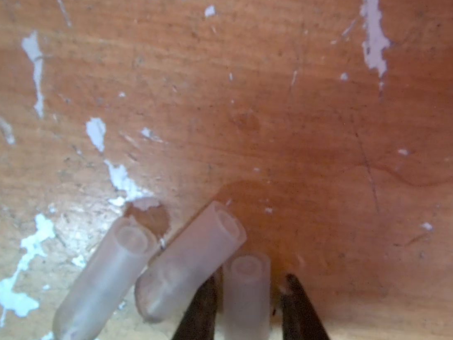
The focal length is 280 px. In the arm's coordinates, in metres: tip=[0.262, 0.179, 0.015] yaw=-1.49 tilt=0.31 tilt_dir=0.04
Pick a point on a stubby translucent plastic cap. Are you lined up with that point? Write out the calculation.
Stubby translucent plastic cap: at (207, 242)
Going straight down, the gripper lands at: (246, 290)
Offset right in the image ≈ -0.012 m
Offset up in the image ≈ 0.021 m
Image right, in the arm's axes = (cos(yaw), sin(yaw)) = (cos(-1.49), sin(-1.49)) = (0.081, -0.997)
Image up, in the arm's axes = (-sin(yaw), cos(yaw)) = (0.997, 0.081)
Move = offset right * image right + offset up * image up = -0.012 * (0.081, -0.997) + 0.021 * (0.997, 0.081) = (0.020, 0.014) m
New position = tip + move = (0.262, 0.179) + (0.020, 0.014) = (0.282, 0.193) m
Distance to move = sqrt(0.020^2 + 0.014^2) = 0.024 m
Lined up (within 0.02 m)? 0.024 >= 0.02, so no
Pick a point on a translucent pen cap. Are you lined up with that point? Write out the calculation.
Translucent pen cap: at (246, 271)
Going straight down, the gripper lands at: (246, 290)
Offset right in the image ≈ 0.000 m
Offset up in the image ≈ 0.010 m
Image right, in the arm's axes = (cos(yaw), sin(yaw)) = (cos(-1.49), sin(-1.49)) = (0.081, -0.997)
Image up, in the arm's axes = (-sin(yaw), cos(yaw)) = (0.997, 0.081)
Move = offset right * image right + offset up * image up = 0.000 * (0.081, -0.997) + 0.010 * (0.997, 0.081) = (0.010, 0.001) m
New position = tip + move = (0.262, 0.179) + (0.010, 0.001) = (0.272, 0.180) m
Distance to move = sqrt(0.010^2 + 0.001^2) = 0.010 m
Lined up (within 0.02 m)? 0.010 < 0.02, so yes
